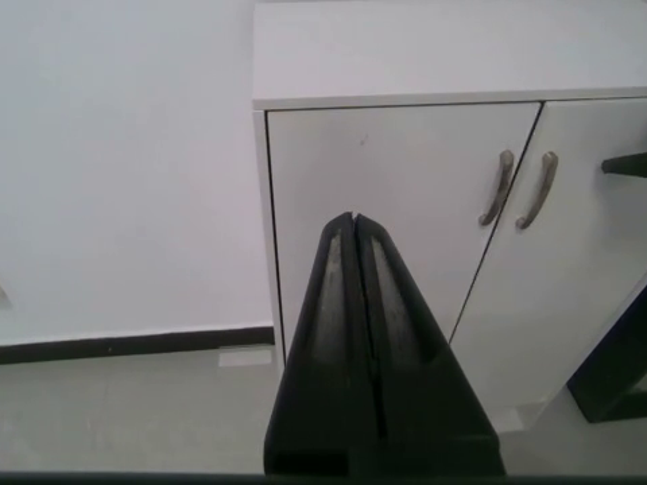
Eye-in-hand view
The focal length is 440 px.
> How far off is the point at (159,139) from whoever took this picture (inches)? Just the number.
25.2
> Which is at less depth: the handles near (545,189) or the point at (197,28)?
handles near (545,189)
